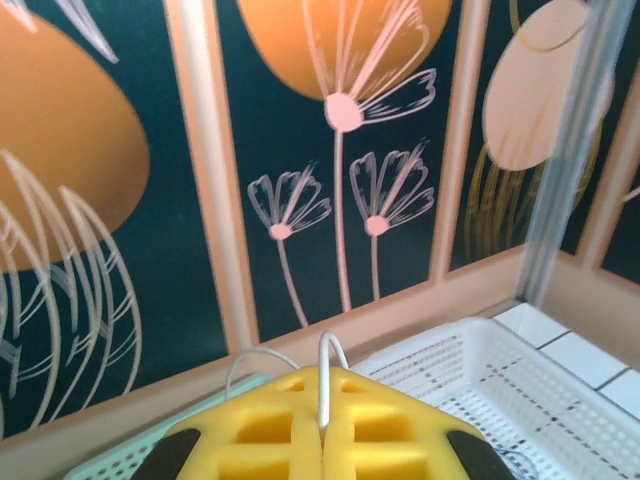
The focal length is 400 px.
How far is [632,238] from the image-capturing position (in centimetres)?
64.1

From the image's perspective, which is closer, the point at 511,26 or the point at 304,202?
the point at 304,202

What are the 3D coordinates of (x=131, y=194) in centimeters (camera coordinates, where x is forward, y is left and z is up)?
(39.0, 18.5, 4.7)

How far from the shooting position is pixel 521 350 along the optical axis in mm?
589

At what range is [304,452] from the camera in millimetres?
59

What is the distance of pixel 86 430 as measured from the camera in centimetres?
47.8

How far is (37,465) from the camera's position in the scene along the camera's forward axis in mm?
465

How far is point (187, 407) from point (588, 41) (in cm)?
79.6

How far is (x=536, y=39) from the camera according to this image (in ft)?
1.835

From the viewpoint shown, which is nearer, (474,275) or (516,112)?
(516,112)

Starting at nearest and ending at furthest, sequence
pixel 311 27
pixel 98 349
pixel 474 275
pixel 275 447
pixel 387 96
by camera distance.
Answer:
pixel 275 447, pixel 311 27, pixel 98 349, pixel 387 96, pixel 474 275

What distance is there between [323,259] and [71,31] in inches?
14.28

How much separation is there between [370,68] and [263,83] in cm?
13.3

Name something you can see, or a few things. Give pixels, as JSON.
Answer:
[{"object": "thin white cable", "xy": [324, 375]}]

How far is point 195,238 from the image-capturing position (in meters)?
0.441

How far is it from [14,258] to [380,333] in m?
0.514

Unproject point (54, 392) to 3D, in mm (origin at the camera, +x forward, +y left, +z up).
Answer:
(438, 295, -168)

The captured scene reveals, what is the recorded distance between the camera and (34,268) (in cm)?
37.6
